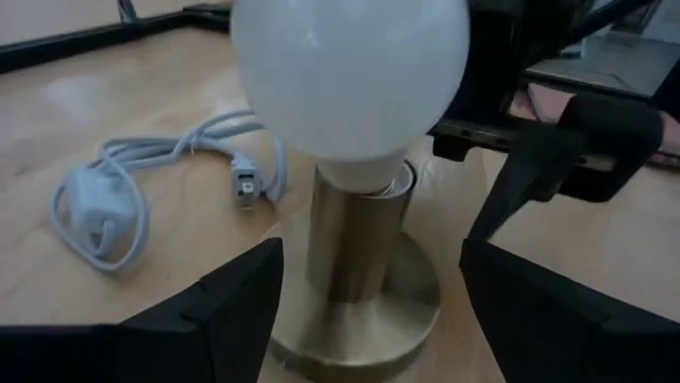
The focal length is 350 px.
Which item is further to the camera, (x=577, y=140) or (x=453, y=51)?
(x=577, y=140)

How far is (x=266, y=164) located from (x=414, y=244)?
0.140 m

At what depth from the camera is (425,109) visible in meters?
0.084

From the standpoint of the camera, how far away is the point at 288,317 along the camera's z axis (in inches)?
6.26

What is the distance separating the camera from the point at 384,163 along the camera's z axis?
4.01 inches

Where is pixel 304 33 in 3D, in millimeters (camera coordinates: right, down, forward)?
(-8, -35, 75)

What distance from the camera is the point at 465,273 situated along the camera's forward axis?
10.4 cm

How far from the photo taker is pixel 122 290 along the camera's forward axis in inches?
6.84

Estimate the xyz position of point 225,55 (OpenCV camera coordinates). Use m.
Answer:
(-0.169, -0.201, 0.495)

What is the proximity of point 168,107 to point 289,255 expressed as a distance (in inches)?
9.64

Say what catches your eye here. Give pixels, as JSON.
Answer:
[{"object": "coiled white cable", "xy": [142, 213]}]

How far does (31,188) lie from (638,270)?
1.357 feet

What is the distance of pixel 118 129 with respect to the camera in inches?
11.80

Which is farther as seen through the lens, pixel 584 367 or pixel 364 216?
pixel 364 216

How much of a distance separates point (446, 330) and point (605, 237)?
171mm

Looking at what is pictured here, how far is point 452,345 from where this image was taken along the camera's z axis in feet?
0.568

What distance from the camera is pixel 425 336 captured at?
16.3cm

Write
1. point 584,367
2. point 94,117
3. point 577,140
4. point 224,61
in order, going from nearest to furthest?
point 584,367, point 577,140, point 94,117, point 224,61
